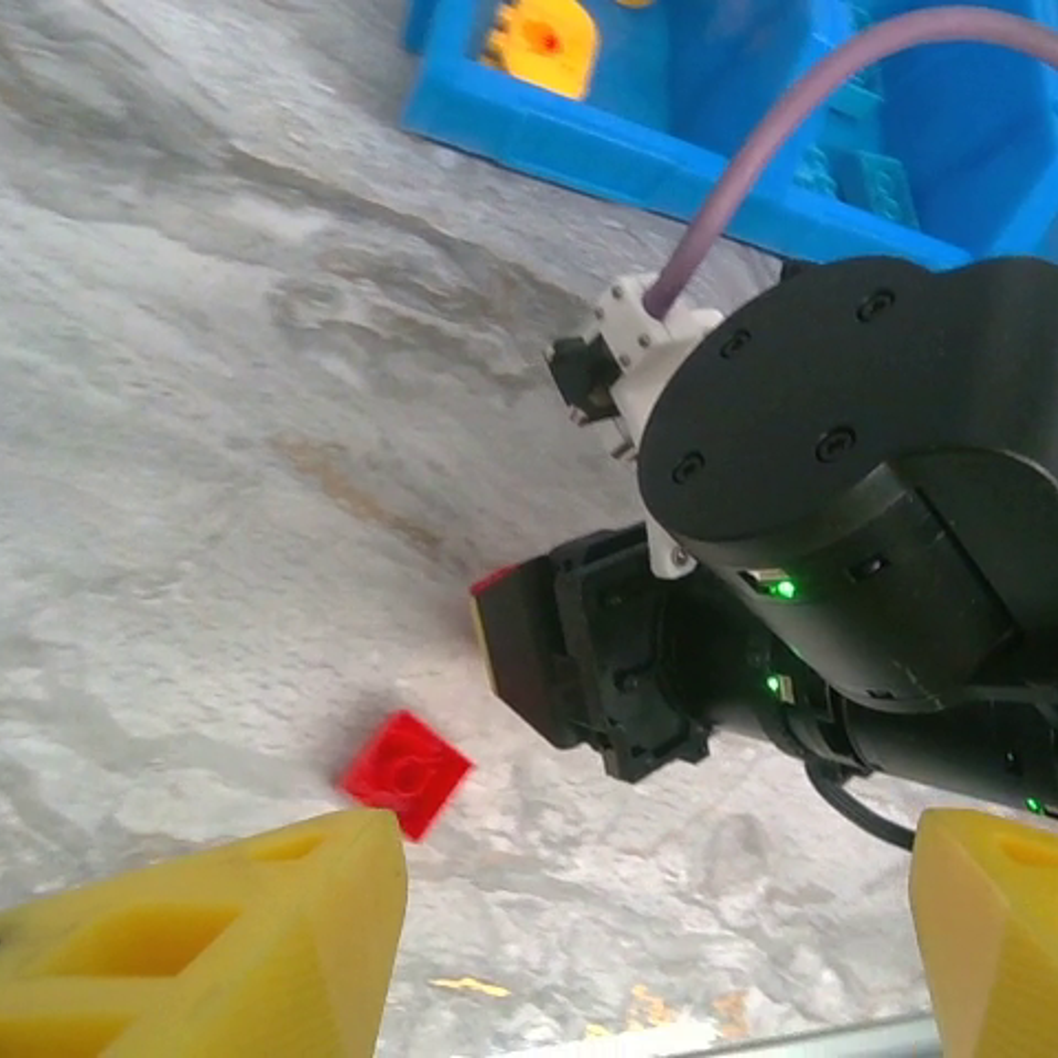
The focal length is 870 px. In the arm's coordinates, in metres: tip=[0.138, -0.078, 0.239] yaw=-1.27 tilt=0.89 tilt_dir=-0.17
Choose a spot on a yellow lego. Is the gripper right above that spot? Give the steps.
Yellow lego: pixel (543, 42)
Where the gripper would land: (315, 823)
Error right in the image ≈ 0.050 m
Error up in the image ≈ 0.323 m
Image right, in the arm's axes = (cos(yaw), sin(yaw)) = (cos(-1.27), sin(-1.27)) = (0.296, -0.955)
Image up, in the arm's axes = (-sin(yaw), cos(yaw)) = (0.955, 0.296)
Move = error right * image right + error up * image up = 0.050 * (0.296, -0.955) + 0.323 * (0.955, 0.296) = (0.323, 0.048) m
New position = tip + move = (0.138, -0.078) + (0.323, 0.048) = (0.461, -0.030) m
Length of the move = sqrt(0.323^2 + 0.048^2) = 0.327 m
Lined up (within 0.02 m)? 0.327 >= 0.02, so no
